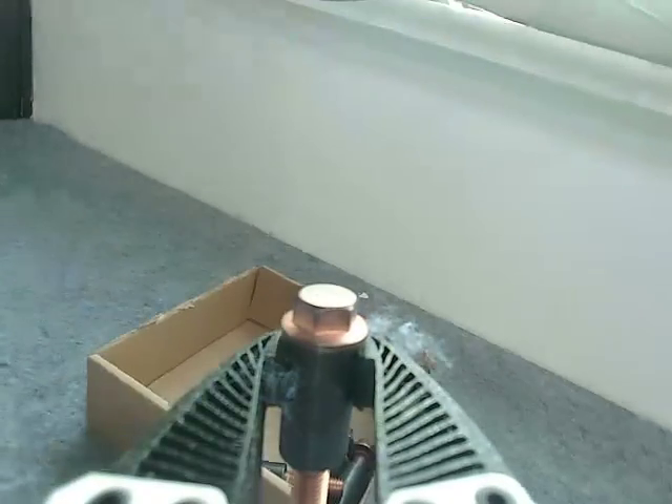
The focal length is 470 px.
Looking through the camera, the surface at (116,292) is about 37.6 cm away.
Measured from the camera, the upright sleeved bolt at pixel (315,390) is 10.9 cm away.
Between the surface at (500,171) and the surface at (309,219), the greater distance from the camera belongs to the surface at (309,219).
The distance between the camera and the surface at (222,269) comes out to 45.0 cm.
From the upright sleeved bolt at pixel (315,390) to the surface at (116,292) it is 32.0 cm.
